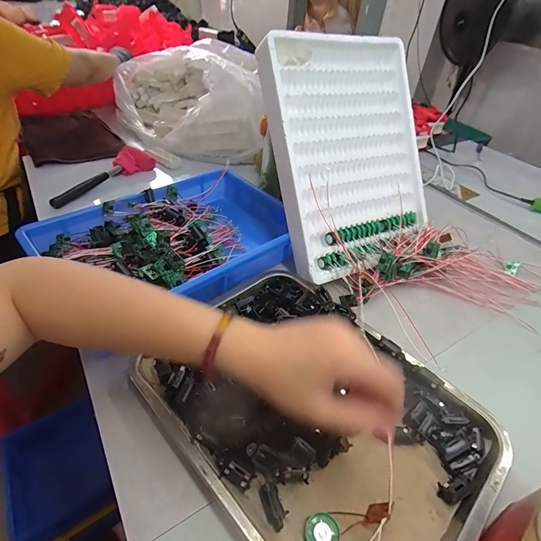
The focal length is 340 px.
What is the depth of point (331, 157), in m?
0.51
